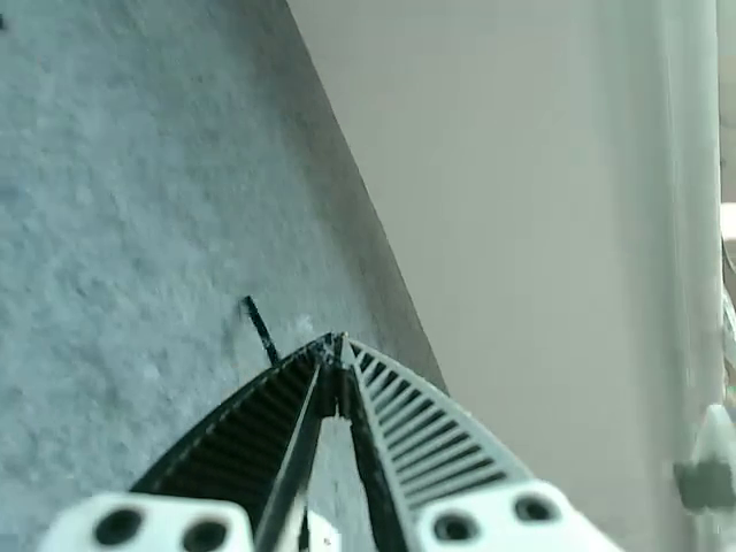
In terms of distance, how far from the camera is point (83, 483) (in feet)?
0.545

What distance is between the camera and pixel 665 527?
632mm

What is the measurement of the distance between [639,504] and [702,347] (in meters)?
0.257

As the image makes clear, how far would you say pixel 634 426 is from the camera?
22.10 inches

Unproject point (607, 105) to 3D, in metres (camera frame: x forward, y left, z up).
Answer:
(0.395, -0.181, 0.130)

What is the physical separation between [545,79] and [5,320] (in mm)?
381

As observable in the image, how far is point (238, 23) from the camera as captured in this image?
310 mm

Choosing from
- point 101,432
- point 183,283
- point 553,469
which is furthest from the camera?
point 553,469

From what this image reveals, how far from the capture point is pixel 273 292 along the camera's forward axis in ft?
0.953

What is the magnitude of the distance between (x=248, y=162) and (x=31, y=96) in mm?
126

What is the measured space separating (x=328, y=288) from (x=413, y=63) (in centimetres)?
19.4

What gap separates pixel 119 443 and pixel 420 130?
13.42 inches

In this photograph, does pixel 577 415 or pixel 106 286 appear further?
pixel 577 415

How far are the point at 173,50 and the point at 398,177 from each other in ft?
0.816

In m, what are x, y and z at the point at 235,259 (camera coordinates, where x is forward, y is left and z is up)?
(0.262, 0.067, 0.009)

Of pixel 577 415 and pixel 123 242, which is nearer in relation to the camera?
pixel 123 242

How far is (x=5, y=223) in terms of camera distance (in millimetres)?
157

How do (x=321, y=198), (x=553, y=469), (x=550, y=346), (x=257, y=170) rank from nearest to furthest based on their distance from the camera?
1. (x=257, y=170)
2. (x=321, y=198)
3. (x=550, y=346)
4. (x=553, y=469)

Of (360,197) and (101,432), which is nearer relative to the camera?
(101,432)

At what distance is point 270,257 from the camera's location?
11.59 inches

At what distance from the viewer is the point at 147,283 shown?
206 millimetres

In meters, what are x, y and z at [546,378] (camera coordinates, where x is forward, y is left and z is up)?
(0.553, -0.189, -0.108)

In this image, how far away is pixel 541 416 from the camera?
1.915ft
